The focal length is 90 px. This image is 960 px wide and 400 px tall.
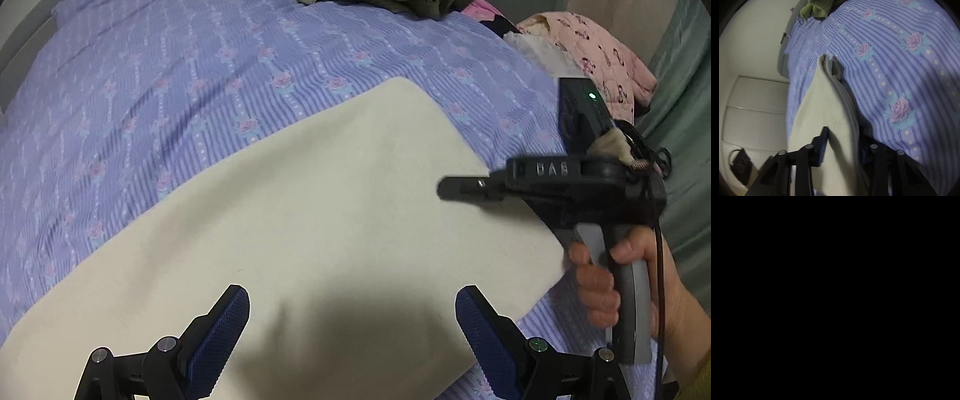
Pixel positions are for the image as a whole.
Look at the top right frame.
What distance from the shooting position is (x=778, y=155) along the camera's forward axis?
0.061 metres

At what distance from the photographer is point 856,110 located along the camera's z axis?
0.329 ft

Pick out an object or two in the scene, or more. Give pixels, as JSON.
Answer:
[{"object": "white wardrobe", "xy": [753, 113]}]

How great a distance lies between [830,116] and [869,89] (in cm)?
6.0

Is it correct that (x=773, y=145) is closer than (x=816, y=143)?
No

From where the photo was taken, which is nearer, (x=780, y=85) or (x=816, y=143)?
(x=816, y=143)

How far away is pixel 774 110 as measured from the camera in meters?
1.687

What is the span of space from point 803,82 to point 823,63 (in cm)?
20.7

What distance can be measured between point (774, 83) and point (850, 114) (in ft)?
8.776

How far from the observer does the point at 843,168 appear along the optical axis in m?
0.086

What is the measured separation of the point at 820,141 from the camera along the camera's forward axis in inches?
3.38

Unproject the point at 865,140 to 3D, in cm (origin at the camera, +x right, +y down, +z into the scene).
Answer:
(2.4, 3.5, 8.1)

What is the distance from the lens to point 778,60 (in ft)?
4.736

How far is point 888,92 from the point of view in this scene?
66 mm

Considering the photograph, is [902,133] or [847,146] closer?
[902,133]

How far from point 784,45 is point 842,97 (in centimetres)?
181.7

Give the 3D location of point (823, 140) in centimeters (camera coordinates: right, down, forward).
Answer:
(-1.8, 3.8, 8.8)

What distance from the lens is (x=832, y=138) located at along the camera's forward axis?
0.105 meters
